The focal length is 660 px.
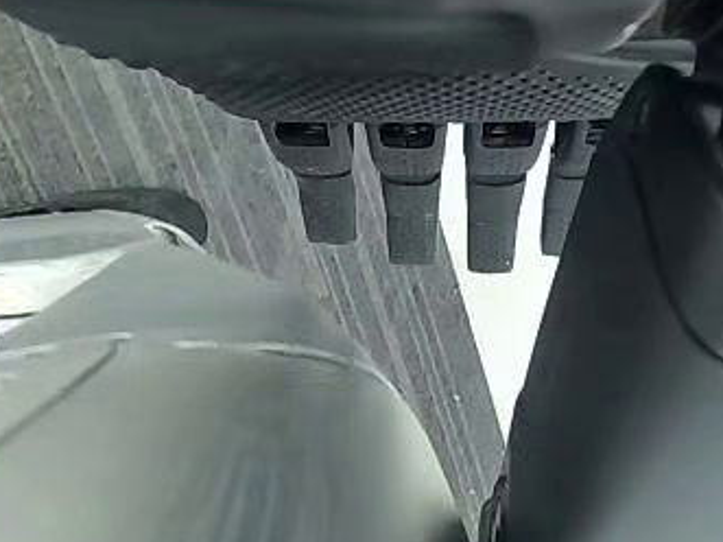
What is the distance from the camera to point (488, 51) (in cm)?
6.2

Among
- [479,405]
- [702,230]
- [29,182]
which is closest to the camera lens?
[702,230]

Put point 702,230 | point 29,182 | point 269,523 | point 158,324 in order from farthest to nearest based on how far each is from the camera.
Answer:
point 29,182 → point 158,324 → point 269,523 → point 702,230

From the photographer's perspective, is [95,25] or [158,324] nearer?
[95,25]

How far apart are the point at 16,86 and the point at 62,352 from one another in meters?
0.461

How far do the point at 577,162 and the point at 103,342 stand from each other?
9.3 cm

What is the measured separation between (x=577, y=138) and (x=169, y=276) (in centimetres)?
9.6

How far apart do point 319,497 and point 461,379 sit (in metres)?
0.628

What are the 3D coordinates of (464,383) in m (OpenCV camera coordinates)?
(0.110, 0.119, 0.697)

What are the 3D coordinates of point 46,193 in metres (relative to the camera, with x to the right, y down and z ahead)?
(-0.225, -0.058, 0.518)

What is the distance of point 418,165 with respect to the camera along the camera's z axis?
0.496ft

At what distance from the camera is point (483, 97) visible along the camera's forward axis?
0.099m

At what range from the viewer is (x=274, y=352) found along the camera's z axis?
11.1cm

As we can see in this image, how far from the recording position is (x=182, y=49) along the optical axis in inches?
2.65

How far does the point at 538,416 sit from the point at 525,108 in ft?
0.176

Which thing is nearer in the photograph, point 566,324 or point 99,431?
point 566,324

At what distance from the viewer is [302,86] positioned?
100 millimetres

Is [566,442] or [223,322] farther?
[223,322]

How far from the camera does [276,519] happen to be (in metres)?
0.079

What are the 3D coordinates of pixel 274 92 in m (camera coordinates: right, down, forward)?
(-0.013, -0.027, 0.101)

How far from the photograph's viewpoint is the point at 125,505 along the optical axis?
0.256ft

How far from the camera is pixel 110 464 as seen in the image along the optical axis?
83 mm

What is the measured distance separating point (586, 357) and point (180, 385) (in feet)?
0.194
